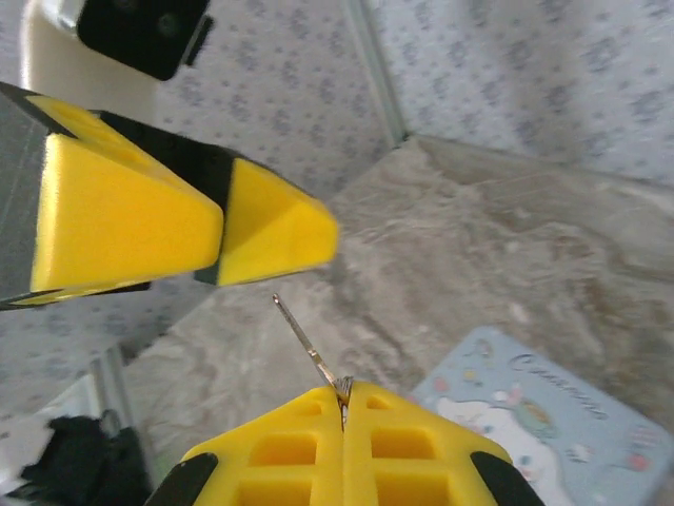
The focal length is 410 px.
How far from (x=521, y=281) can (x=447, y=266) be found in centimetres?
10.3

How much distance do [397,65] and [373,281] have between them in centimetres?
44.9

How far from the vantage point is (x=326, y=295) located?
632 millimetres

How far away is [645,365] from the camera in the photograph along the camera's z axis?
0.394 meters

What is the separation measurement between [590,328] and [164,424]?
55.6 cm

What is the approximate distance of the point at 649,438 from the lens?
0.290m

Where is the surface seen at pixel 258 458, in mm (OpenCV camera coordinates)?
(-14, 35, 70)

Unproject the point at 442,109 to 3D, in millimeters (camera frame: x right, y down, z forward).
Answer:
(195, -270, 773)

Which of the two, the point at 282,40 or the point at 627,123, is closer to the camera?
the point at 627,123

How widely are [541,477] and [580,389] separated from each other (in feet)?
0.254

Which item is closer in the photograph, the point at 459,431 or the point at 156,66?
the point at 459,431

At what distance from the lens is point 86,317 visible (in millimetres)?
688

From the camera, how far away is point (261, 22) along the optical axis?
0.684 meters

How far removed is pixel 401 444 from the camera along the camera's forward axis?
0.238ft

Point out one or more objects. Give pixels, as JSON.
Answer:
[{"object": "key", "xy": [306, 339]}]

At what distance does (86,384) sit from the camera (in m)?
0.700

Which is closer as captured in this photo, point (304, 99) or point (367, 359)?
point (367, 359)

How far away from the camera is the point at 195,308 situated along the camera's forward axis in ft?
2.425
